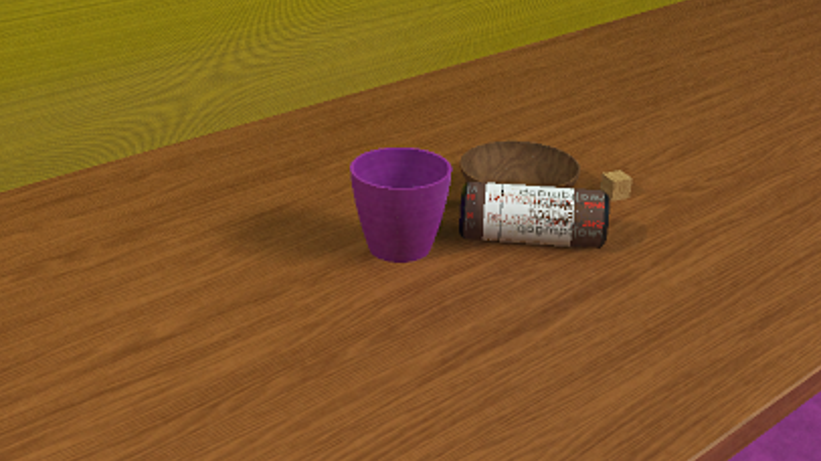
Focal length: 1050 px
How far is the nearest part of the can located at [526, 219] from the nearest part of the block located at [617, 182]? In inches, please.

2.8 inches.

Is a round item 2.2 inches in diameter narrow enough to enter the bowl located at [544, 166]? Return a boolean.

True

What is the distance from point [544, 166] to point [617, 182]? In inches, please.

3.2 inches.

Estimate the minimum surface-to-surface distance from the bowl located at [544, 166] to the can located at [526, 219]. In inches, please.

0.4 inches.

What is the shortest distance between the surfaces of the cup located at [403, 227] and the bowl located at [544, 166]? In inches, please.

2.6 inches.

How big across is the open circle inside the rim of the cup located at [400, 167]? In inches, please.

3.3 inches.

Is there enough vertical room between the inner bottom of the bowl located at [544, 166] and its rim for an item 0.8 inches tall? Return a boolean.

True

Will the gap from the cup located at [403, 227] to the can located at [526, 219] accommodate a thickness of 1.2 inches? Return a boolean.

False

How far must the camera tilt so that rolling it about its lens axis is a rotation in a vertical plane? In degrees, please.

28 deg.

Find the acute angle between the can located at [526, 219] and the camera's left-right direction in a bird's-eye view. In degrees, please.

7 deg.

